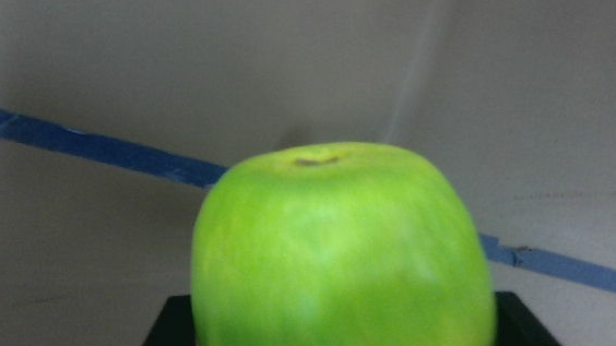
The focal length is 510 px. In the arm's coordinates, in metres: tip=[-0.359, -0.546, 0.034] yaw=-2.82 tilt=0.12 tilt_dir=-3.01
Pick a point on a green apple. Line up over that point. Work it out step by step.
Green apple: at (341, 273)
Spot straight below the gripper: (338, 306)
Offset right in the image ≈ -0.003 m
Offset up in the image ≈ 0.022 m
Image right, in the arm's axes = (cos(yaw), sin(yaw)) = (cos(-2.82), sin(-2.82)) = (-0.949, -0.316)
Image up, in the arm's axes = (-sin(yaw), cos(yaw)) = (0.316, -0.949)
Move = offset right * image right + offset up * image up = -0.003 * (-0.949, -0.316) + 0.022 * (0.316, -0.949) = (0.010, -0.020) m
Goal = tip + move = (-0.359, -0.546) + (0.010, -0.020) = (-0.349, -0.566) m
Length of the move = sqrt(0.010^2 + (-0.020)^2) = 0.022 m
Lined up before the move (within 0.02 m)? 0.022 >= 0.02, so no
